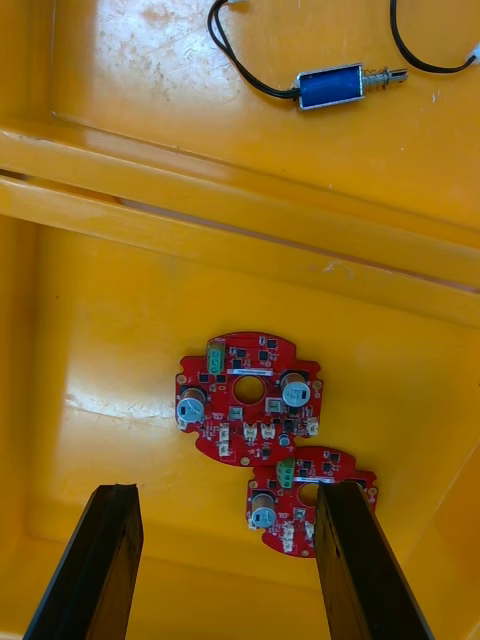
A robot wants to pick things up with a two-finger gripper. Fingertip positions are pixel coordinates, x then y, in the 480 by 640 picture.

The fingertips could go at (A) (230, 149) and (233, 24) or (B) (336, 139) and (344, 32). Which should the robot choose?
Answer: B

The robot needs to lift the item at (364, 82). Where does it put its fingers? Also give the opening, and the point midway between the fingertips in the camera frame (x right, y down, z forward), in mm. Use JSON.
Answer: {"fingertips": [[318, 135], [324, 41]], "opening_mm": 40, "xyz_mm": [44, -106, 187]}

